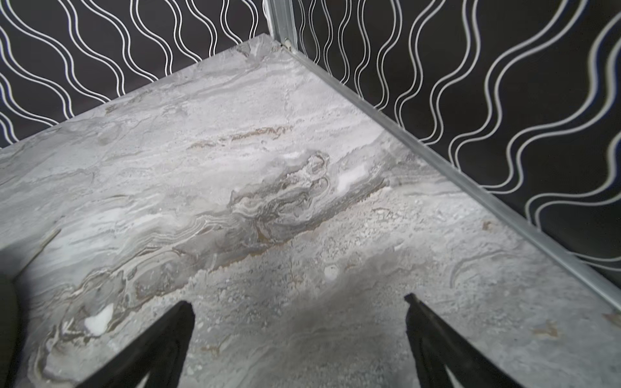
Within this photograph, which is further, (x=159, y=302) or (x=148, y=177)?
(x=148, y=177)

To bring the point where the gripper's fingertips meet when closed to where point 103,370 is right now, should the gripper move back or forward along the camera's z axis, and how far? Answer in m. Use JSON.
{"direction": "back", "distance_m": 0.033}

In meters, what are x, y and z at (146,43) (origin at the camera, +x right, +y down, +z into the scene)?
(-0.255, -0.226, 0.360)

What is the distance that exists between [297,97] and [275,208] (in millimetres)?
159

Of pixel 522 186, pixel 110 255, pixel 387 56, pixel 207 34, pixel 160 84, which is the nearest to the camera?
pixel 522 186

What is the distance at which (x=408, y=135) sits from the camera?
23.6 centimetres

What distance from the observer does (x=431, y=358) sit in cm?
8.2

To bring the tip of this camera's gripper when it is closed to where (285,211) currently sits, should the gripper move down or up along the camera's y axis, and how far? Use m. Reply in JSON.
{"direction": "up", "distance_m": 0.033}

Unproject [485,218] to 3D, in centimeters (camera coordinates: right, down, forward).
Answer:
(15.0, 2.2, 17.5)

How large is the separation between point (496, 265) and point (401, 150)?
119 millimetres

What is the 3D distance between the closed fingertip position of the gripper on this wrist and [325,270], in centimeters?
7.2

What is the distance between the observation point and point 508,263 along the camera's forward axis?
155mm

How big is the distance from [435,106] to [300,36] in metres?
0.273

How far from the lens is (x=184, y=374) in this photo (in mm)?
140

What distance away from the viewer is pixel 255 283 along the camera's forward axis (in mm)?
166

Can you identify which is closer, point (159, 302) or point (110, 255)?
point (159, 302)

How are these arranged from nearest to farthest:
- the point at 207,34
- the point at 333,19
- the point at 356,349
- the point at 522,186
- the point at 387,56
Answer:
the point at 356,349 < the point at 522,186 < the point at 387,56 < the point at 333,19 < the point at 207,34

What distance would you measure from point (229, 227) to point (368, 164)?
144mm

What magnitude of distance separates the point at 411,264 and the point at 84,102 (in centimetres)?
51.4

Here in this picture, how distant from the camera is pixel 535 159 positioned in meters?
0.152

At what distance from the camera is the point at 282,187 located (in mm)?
211

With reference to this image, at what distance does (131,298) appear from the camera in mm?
170

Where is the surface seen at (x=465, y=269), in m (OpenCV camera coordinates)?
(0.118, 0.053, 0.155)

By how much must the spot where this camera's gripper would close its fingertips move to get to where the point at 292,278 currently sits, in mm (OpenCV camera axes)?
(-7, 12, 69)

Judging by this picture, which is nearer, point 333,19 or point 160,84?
point 333,19

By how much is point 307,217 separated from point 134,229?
0.534 feet

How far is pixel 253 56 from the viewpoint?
1.187 ft
